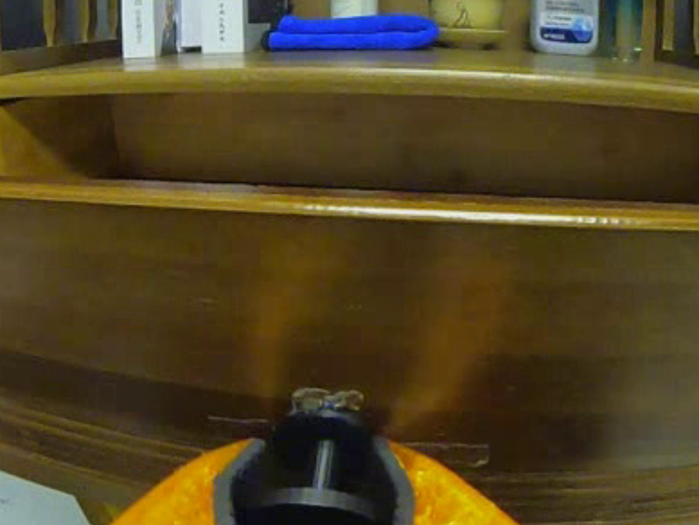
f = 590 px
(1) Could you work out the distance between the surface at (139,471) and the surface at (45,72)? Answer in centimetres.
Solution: 29.4 cm
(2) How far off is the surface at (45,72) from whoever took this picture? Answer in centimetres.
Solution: 32.5 cm
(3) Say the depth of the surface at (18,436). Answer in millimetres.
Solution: 178 mm
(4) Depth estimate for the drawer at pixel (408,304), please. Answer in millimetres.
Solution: 138 mm
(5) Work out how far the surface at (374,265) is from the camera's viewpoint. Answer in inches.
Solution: 5.3 in
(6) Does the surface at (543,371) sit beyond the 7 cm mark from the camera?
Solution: yes
